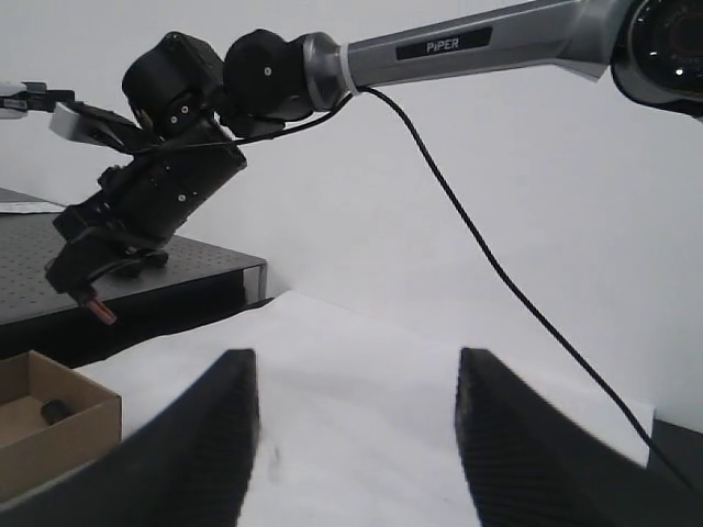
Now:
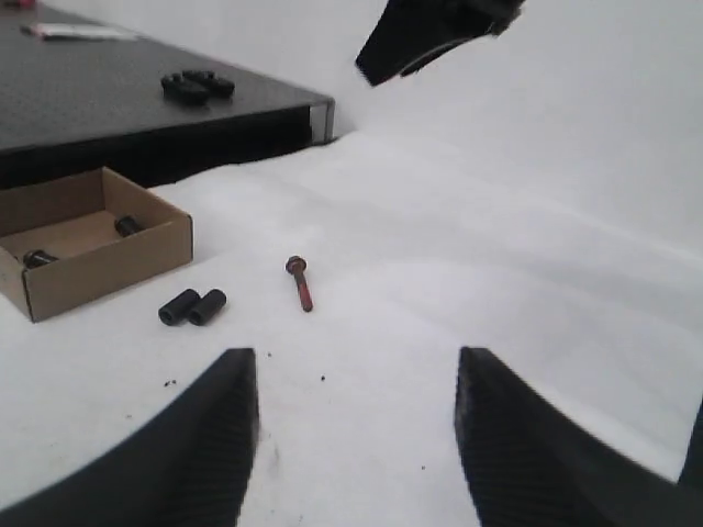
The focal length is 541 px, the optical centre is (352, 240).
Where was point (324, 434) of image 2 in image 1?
out of view
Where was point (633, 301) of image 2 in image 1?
hidden
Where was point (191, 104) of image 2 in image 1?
[124, 277]
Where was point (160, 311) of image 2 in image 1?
hidden
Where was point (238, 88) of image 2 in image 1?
[172, 257]
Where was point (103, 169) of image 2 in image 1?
[30, 353]
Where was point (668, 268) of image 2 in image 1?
[589, 406]
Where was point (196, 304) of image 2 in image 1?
hidden
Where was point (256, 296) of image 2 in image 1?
hidden
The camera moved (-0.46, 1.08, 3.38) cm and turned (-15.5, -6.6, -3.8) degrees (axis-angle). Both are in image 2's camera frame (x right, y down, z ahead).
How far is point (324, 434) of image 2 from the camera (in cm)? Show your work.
Match in image 1: out of view, so can't triangulate
Depth ≈ 35.5 cm
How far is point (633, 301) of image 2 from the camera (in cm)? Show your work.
Match in image 1: hidden, so can't triangulate
Depth ≈ 55.1 cm
